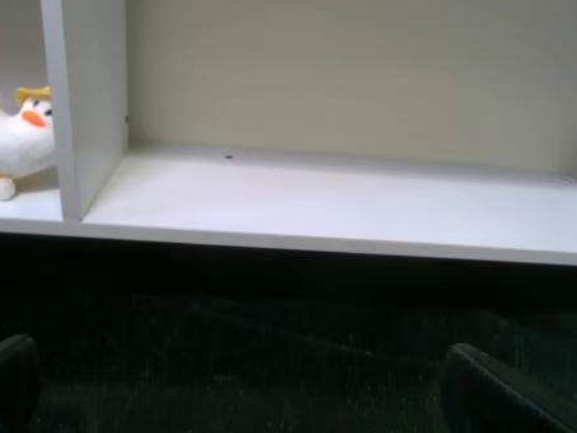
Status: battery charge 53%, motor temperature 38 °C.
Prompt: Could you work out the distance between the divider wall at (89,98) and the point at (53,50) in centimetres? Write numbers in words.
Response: Six centimetres.

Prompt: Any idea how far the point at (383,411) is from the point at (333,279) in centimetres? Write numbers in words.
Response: Fifteen centimetres.

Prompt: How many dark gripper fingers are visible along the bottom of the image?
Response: Two gripper fingers.

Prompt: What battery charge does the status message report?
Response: The reported battery charge is 53%.

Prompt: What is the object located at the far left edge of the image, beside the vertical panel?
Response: It is a white toy bird with an orange beak and a yellow hat.

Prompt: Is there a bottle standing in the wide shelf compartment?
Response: No, there is not.

